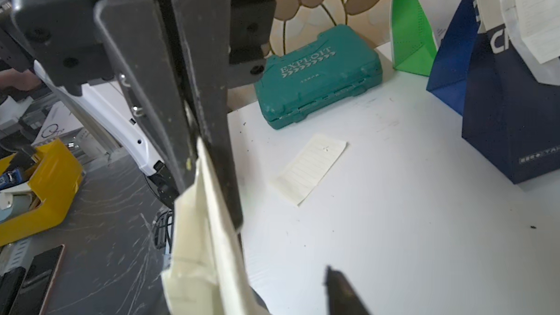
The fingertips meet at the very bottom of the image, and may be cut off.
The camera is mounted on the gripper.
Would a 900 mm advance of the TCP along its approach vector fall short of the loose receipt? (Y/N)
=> N.
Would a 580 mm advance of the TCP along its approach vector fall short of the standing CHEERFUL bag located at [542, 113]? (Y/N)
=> N.
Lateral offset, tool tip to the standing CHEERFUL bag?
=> Right 327 mm.
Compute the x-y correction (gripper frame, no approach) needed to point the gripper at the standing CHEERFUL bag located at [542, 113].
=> Right 327 mm / down 66 mm.
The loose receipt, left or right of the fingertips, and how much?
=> Right 103 mm.
